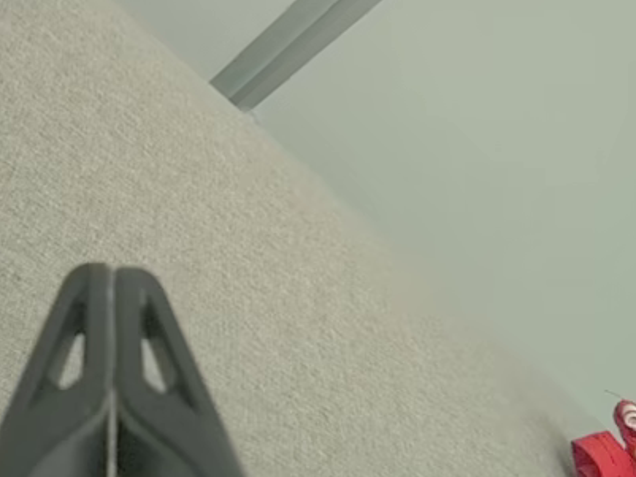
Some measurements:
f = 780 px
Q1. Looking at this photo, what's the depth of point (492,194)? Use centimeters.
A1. 96.8cm.

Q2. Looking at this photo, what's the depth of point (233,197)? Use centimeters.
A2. 37.4cm.

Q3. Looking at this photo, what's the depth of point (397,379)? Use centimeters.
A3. 39.5cm.

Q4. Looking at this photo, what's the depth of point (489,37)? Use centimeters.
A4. 83.8cm.

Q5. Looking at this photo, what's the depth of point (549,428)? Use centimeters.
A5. 55.6cm.

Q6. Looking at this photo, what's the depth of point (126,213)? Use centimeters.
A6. 29.0cm.

